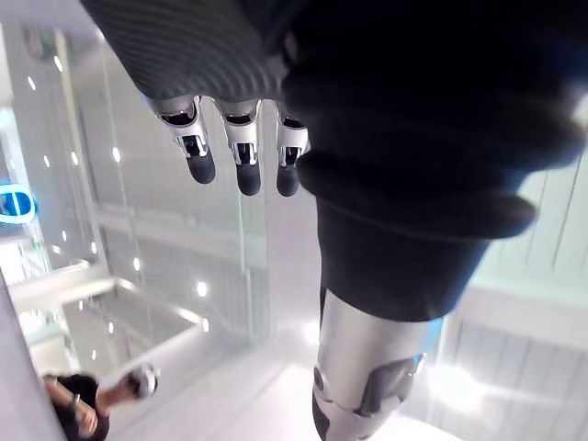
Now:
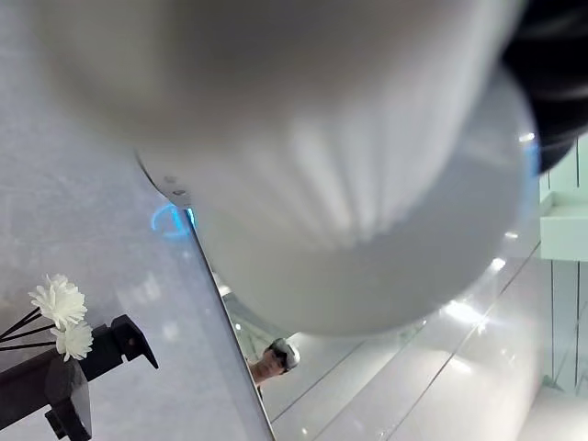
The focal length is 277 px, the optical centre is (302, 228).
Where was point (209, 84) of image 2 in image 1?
out of view
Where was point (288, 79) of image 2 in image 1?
out of view
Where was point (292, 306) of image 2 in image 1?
out of view
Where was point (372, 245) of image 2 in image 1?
out of view
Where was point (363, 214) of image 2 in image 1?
out of view
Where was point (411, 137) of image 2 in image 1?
out of view
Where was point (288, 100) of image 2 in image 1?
out of view
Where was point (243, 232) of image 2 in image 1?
out of view
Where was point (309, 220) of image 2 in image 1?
out of view
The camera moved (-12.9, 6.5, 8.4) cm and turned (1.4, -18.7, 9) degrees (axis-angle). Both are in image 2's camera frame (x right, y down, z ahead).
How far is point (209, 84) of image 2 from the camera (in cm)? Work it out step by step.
Match in image 1: out of view, so can't triangulate
Estimated depth ≈ 6.8 cm
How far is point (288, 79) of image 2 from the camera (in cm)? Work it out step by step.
Match in image 1: out of view, so can't triangulate
Estimated depth ≈ 6.8 cm
